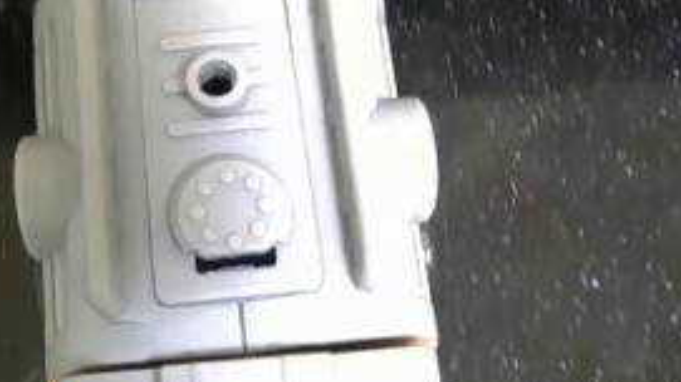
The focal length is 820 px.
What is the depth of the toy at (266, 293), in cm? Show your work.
Actual size ≈ 4.1 cm
Opposite edges: (43, 312), (426, 280)
Size in pixels = √((426 - 43)² + (312 - 280)²) = 384 px
Distance = focal length · actual size / size in pixels = 820 · 4.1 / 384 = 8.8 cm
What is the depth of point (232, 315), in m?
0.084
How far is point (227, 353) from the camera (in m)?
0.083
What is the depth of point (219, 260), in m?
0.085
